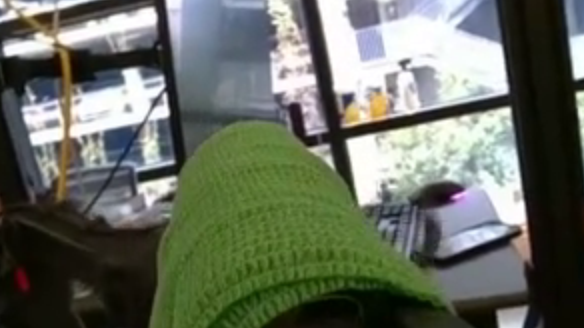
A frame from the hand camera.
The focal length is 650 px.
What's the depth of the rolled bandage located at <267, 227> in this frame (centimetres)? Roughly is fine. Return JSON.
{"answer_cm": 11}
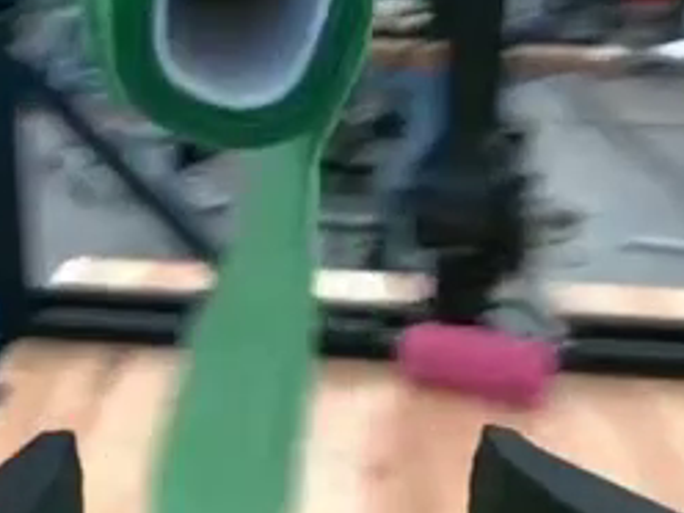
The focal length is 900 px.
What's the depth of pixel <478, 266> in this frame (centimetres)? Roughly is fine. Return JSON.
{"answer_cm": 71}
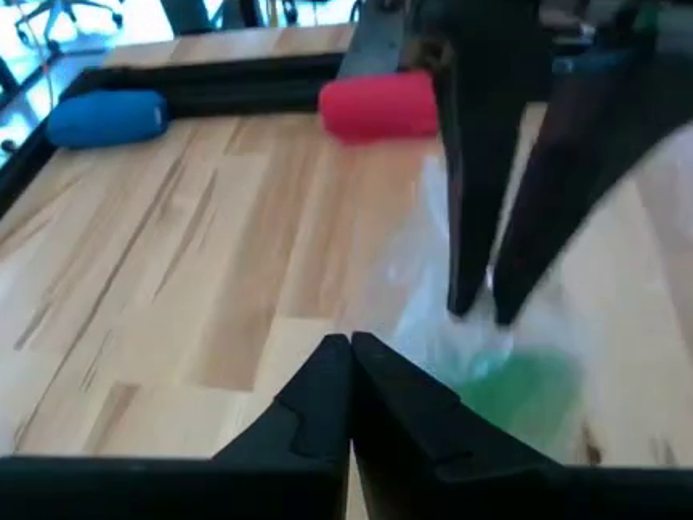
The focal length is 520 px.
What's the depth of the blue roll located at <108, 117> in this frame (centimetres)? Roughly is fine. Return JSON.
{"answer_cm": 47}
